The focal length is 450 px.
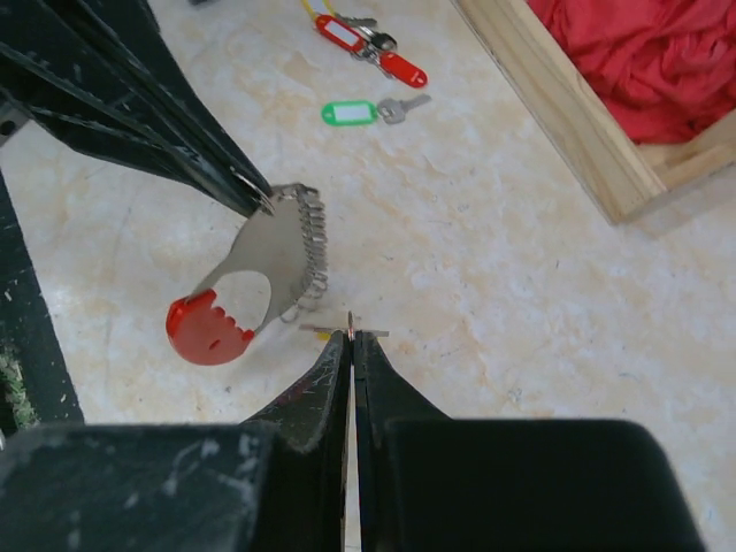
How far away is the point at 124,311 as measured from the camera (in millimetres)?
304

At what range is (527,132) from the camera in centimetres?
41.4

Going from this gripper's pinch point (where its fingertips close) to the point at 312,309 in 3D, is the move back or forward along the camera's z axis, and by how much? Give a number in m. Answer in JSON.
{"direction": "forward", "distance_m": 0.176}

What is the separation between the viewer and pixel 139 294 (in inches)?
12.16

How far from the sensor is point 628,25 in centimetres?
37.2

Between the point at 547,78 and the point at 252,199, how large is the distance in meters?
0.337

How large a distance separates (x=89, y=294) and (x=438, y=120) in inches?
12.25

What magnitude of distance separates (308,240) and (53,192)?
235 mm

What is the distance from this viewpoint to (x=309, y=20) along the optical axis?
415mm

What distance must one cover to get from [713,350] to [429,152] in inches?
11.39

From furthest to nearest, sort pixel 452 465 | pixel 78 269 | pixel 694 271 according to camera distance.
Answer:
pixel 694 271
pixel 78 269
pixel 452 465

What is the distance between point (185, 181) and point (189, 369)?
0.565 ft

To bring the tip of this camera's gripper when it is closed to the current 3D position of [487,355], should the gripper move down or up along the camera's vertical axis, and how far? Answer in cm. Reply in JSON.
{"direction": "down", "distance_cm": 3.7}

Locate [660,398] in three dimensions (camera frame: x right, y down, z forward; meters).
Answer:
(0.228, 0.093, 0.348)

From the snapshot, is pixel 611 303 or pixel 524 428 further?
pixel 611 303

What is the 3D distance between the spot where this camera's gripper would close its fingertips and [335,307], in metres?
0.181

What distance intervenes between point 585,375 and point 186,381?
0.954 feet

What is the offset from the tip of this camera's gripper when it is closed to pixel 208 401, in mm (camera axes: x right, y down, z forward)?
(-100, 60, 144)

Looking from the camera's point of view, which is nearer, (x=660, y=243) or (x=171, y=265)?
(x=171, y=265)

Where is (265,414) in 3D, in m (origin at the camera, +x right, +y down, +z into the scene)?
(-0.019, 0.024, 0.081)

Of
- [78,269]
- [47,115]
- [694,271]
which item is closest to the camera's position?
[47,115]

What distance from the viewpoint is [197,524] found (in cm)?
2.9

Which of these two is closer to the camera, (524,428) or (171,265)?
(524,428)

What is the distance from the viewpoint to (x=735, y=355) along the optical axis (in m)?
0.372

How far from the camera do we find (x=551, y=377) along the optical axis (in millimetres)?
338

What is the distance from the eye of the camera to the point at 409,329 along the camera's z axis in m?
0.333

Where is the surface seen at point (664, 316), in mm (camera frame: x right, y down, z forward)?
(248, 31, 373)
